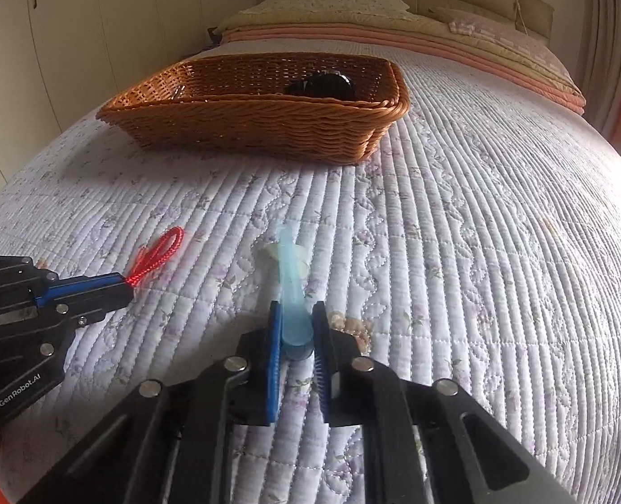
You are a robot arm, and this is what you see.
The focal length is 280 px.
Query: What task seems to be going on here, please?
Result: It looks like small items on the bed are being picked up, perhaps to go in the basket.
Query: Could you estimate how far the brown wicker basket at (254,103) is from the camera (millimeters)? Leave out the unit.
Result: 156
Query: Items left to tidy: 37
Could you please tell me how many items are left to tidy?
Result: 37 items
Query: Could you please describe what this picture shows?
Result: Two black grippers with blue-lined jaws reach over a pale quilted bed cover, one by a red cord and the other at a translucent light blue object, with a brown wicker basket behind them.
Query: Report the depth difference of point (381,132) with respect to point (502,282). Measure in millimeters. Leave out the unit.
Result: 46
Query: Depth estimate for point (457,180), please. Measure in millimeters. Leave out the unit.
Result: 205
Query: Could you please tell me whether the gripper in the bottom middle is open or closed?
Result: Nearly closed, around an object
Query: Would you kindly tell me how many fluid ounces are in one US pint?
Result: There are 16 US fluid ounces in one US pint.
